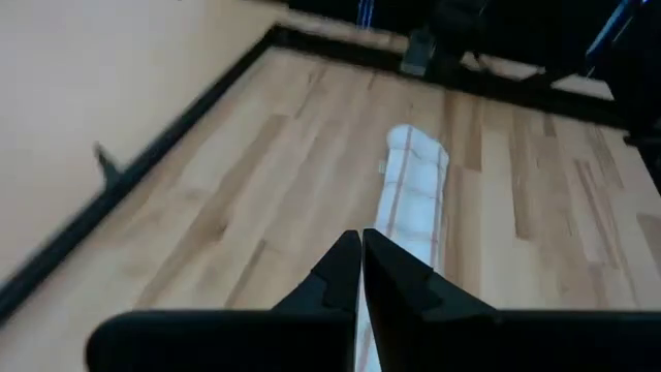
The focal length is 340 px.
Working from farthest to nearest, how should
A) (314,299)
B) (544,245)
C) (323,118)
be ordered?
(323,118) > (544,245) > (314,299)

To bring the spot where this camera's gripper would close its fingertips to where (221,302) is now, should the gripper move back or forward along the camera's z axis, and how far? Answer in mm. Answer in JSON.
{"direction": "forward", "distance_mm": 237}

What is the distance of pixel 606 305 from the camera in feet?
1.275

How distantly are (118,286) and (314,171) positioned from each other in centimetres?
28.1

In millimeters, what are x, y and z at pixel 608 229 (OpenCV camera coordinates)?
(392, 57, 471)

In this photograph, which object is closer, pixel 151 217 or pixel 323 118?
pixel 151 217

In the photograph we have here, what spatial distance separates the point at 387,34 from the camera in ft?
2.717

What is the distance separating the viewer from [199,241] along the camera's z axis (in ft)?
1.286

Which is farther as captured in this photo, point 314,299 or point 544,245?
point 544,245

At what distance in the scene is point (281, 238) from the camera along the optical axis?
1.331 ft

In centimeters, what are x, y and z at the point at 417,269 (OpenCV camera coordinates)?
(1.9, 1.8, 7.6)

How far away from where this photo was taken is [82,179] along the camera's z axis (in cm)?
43.7

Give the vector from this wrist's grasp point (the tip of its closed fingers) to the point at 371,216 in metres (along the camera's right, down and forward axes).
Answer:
(0.040, 0.017, 0.338)

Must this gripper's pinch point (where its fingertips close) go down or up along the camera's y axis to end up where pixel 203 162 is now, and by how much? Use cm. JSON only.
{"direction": "up", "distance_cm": 5.9}

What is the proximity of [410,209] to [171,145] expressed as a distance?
1.190 ft

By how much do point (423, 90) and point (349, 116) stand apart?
0.611 ft

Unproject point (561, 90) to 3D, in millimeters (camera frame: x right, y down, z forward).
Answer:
(477, -208, 693)

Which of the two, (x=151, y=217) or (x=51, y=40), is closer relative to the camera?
(x=151, y=217)

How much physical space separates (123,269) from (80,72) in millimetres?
452

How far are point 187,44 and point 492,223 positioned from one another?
26.93 inches

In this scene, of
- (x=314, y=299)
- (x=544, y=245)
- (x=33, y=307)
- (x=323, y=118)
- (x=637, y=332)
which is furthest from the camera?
(x=323, y=118)

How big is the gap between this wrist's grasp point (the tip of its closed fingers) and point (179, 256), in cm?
32.7

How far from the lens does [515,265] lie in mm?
416

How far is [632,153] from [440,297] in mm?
751

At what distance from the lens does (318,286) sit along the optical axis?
0.067 m

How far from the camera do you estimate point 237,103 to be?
594mm

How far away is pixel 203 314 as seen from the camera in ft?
0.114
